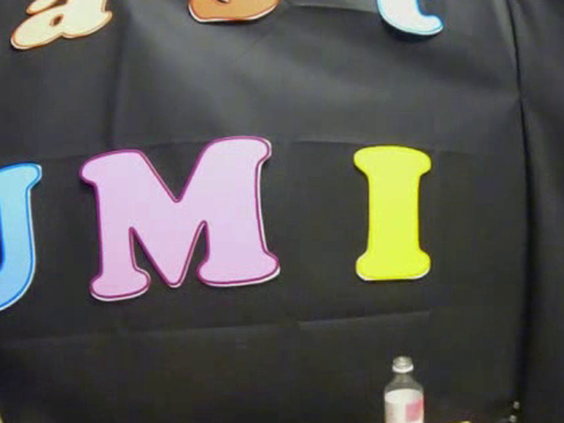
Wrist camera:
(1) Does the spot at 63,293 or the spot at 401,8 sit farther from the camera?
(1) the spot at 401,8
(2) the spot at 63,293
Solution: 1
(2) What distance separates the spot at 142,352 from the small bottle at 403,414?
(1) 49.4 cm
(2) 23.7 cm
(3) 11.4 cm
Solution: 1
(3) what depth is the small bottle at 403,414 at
(1) 54.1 cm
(2) 32.2 cm
(3) 152.5 cm
(4) 90.8 cm
Solution: 1
(4) nearer the camera? the spot at 213,231 or the spot at 444,104
(1) the spot at 213,231
(2) the spot at 444,104
Solution: 1
(5) From where the camera stands, is the spot at 214,43 or the spot at 142,352 closer?
(1) the spot at 214,43
(2) the spot at 142,352
Solution: 2
